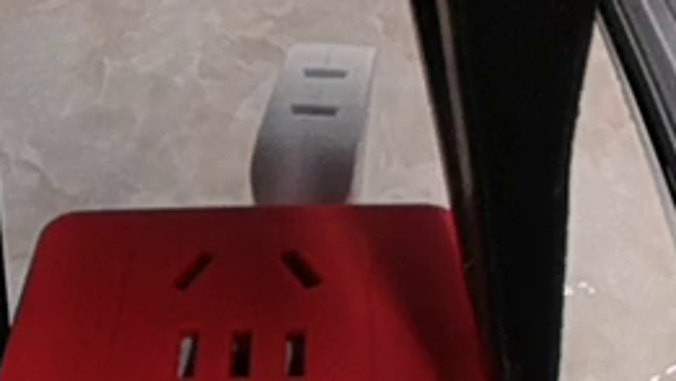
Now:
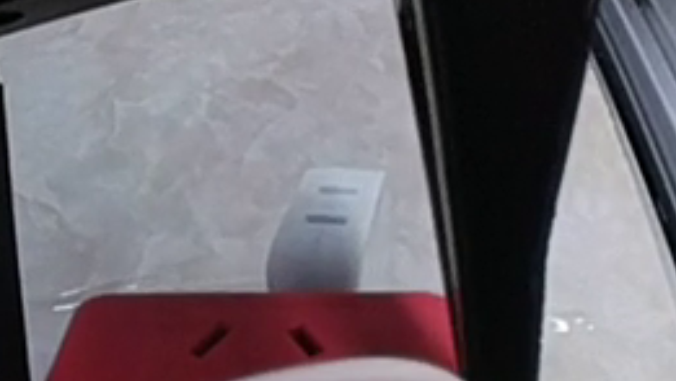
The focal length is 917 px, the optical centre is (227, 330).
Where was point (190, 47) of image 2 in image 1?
[184, 7]
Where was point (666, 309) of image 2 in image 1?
[673, 275]
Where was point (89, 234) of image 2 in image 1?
[71, 192]
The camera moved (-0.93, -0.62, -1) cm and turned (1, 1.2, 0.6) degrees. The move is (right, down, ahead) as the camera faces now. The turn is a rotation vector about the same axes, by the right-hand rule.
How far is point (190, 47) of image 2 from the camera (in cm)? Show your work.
Match in image 1: (184, 7)
Lens distortion: too large to triangulate
Estimated depth ≈ 32.4 cm
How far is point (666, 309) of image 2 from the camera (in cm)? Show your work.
Match in image 1: (673, 275)
Lens distortion: too large to triangulate
Estimated depth ≈ 23.9 cm
